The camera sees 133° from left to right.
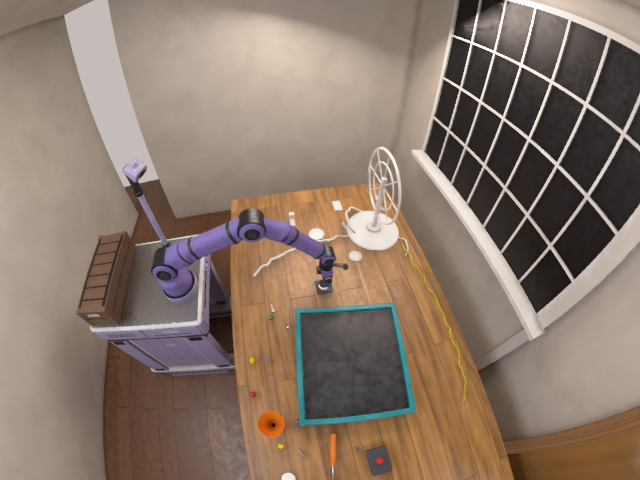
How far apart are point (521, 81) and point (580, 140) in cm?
47.5

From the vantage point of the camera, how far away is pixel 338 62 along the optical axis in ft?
6.600

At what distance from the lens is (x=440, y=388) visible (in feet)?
3.789

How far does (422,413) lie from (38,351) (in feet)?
7.645

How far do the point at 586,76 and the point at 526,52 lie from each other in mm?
389

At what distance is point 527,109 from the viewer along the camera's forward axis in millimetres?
1053

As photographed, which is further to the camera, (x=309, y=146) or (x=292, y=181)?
(x=292, y=181)

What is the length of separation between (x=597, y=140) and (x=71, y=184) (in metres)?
3.422

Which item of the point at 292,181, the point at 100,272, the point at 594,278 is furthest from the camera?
the point at 292,181

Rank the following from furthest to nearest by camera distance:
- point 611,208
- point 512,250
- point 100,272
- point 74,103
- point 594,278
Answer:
point 74,103
point 512,250
point 100,272
point 594,278
point 611,208

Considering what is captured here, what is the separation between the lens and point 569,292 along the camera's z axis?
93.7cm

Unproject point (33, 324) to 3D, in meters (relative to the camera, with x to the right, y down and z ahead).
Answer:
(-1.865, 0.550, 1.033)

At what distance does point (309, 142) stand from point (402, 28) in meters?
1.418

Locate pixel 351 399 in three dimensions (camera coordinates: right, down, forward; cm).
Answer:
(14.2, 71.8, 109.5)

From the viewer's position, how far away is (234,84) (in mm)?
1980

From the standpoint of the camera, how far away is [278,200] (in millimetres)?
2015

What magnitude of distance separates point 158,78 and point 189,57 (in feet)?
1.056

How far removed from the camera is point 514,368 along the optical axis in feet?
4.518

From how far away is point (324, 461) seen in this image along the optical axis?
941 mm

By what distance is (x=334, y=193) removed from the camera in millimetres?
2080

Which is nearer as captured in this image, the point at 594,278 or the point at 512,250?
the point at 594,278

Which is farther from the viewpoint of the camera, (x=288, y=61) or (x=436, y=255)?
(x=436, y=255)

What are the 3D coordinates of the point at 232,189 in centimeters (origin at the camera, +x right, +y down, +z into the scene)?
(-93.2, -53.8, 280.8)
